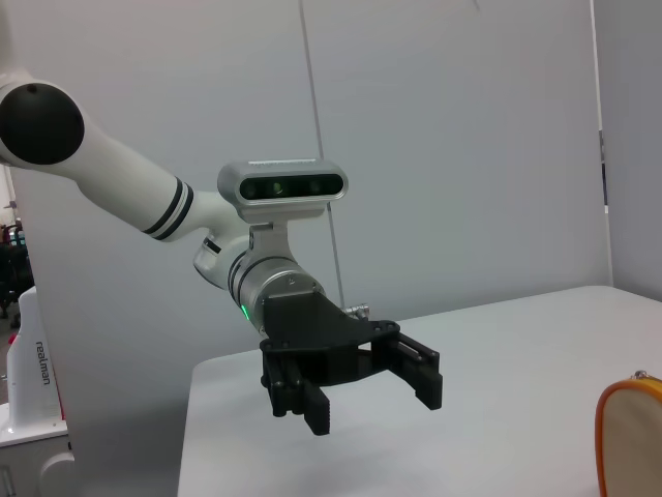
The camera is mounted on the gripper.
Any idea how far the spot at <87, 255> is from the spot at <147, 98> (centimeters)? 22.0 cm
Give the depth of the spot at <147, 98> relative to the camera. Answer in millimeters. 814 mm
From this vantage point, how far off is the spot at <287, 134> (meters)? 0.851 m
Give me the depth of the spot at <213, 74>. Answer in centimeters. 82.2 cm
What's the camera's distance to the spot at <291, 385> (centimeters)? 38.7 cm
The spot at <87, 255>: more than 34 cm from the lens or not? Yes
